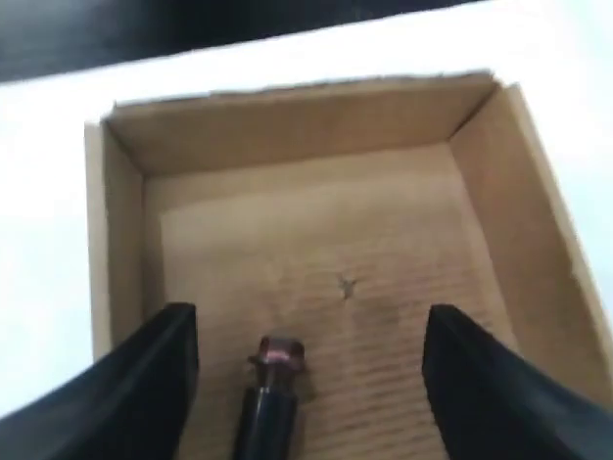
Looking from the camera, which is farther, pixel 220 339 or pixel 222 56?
pixel 222 56

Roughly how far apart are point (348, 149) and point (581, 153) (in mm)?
113

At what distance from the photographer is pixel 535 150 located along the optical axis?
172 mm

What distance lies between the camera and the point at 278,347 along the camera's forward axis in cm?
16.8

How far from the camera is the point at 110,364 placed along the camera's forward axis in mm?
87

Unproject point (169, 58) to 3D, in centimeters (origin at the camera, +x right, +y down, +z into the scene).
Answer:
(-5.9, -7.4, 20.7)

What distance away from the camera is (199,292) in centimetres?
17.8

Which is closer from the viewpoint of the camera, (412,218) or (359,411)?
(359,411)

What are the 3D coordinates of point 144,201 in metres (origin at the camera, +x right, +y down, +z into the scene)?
(-0.062, -0.011, 0.184)

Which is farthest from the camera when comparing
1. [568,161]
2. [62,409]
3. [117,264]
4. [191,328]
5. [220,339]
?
[568,161]

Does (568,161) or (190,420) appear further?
(568,161)

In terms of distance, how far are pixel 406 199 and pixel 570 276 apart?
6.6 cm

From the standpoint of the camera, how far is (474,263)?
0.647 ft

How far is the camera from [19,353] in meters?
0.17

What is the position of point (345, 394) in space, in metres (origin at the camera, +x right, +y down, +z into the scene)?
(0.014, 0.059, 0.175)

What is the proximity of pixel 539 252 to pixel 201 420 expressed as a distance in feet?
0.43

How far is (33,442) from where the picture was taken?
0.209 feet

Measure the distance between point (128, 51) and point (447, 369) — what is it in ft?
0.60

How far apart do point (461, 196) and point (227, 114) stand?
104mm

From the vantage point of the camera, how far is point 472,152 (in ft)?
0.65

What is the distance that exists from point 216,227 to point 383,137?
0.08m

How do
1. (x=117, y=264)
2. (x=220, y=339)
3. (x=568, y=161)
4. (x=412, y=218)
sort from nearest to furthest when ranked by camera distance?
(x=117, y=264) < (x=220, y=339) < (x=412, y=218) < (x=568, y=161)

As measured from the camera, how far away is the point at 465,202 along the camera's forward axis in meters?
0.20
